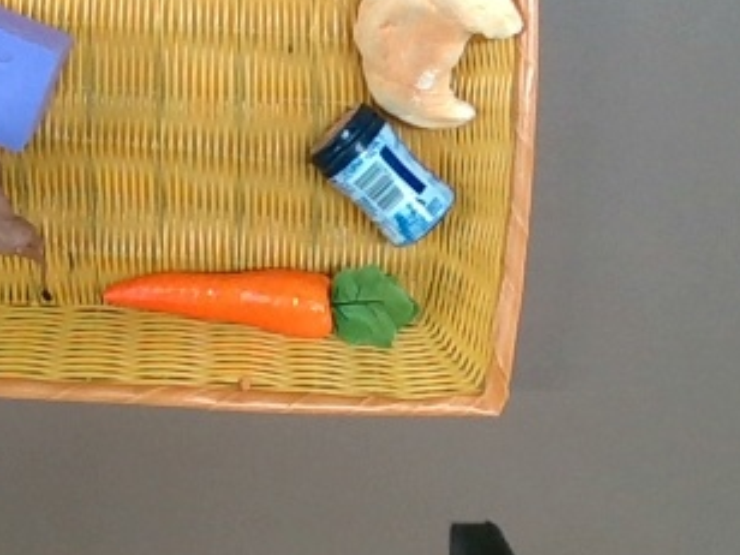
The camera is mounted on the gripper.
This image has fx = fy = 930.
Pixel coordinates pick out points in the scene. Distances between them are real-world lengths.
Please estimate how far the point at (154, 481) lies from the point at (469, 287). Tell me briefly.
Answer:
Looks like 0.244 metres.
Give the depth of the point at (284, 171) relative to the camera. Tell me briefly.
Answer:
0.564 metres, roughly.
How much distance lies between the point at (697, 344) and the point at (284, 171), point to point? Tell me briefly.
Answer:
Looks like 0.287 metres.
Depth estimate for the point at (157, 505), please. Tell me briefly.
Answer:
0.621 metres from the camera.
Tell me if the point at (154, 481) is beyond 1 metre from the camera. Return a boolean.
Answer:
False
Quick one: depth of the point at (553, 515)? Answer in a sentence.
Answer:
The camera is 0.653 metres from the point at (553, 515).
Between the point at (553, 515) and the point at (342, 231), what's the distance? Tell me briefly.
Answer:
0.242 metres
